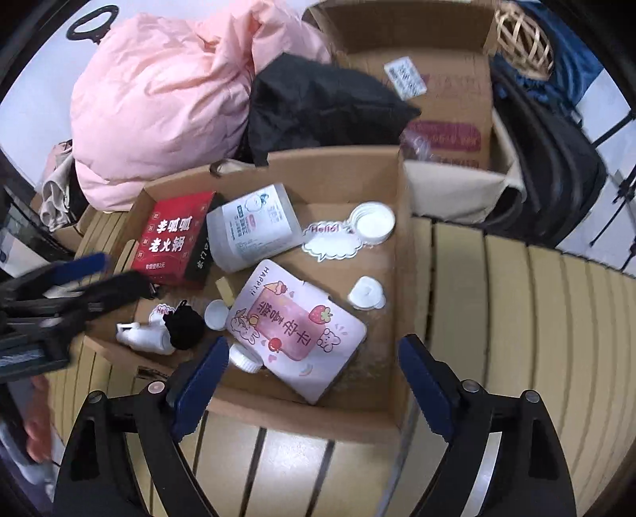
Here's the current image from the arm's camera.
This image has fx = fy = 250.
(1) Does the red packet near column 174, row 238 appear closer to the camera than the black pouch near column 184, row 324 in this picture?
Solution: Nope
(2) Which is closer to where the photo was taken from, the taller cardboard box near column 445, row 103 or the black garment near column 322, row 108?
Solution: black garment
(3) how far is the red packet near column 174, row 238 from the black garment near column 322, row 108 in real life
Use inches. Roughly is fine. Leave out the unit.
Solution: 8
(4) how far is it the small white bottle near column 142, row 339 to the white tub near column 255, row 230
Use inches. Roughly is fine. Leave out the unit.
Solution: 6
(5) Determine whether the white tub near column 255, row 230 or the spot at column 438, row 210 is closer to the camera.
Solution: white tub near column 255, row 230
